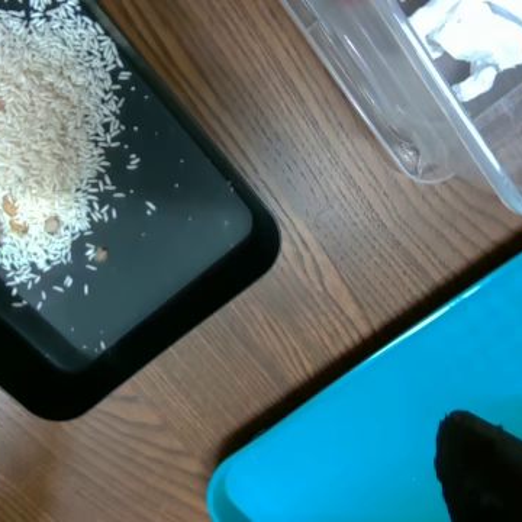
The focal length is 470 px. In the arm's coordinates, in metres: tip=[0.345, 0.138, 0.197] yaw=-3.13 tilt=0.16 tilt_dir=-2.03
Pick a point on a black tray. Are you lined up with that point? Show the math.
Black tray: at (192, 253)
Spot straight below the gripper: (191, 215)
Error right in the image ≈ 0.001 m
Error up in the image ≈ -0.024 m
Image right, in the arm's axes = (cos(yaw), sin(yaw)) = (cos(-3.13), sin(-3.13)) = (-1.000, -0.012)
Image up, in the arm's axes = (-sin(yaw), cos(yaw)) = (0.012, -1.000)
Move = error right * image right + error up * image up = 0.001 * (-1.000, -0.012) + (-0.024) * (0.012, -1.000) = (-0.001, 0.024) m
Goal = tip + move = (0.345, 0.138) + (-0.001, 0.024) = (0.344, 0.162) m
Length of the move = sqrt((-0.001)^2 + 0.024^2) = 0.024 m
Lined up (within 0.02 m)? 0.024 >= 0.02, so no
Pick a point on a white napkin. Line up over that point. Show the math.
White napkin: at (495, 34)
Spot straight below the gripper: (191, 215)
Error right in the image ≈ 0.148 m
Error up in the image ≈ 0.098 m
Image right, in the arm's axes = (cos(yaw), sin(yaw)) = (cos(-3.13), sin(-3.13)) = (-1.000, -0.012)
Image up, in the arm's axes = (-sin(yaw), cos(yaw)) = (0.012, -1.000)
Move = error right * image right + error up * image up = 0.148 * (-1.000, -0.012) + 0.098 * (0.012, -1.000) = (-0.147, -0.100) m
Goal = tip + move = (0.345, 0.138) + (-0.147, -0.100) = (0.198, 0.038) m
Length of the move = sqrt((-0.147)^2 + (-0.100)^2) = 0.178 m
Already lined up (within 0.02 m)? 0.178 >= 0.02, so no
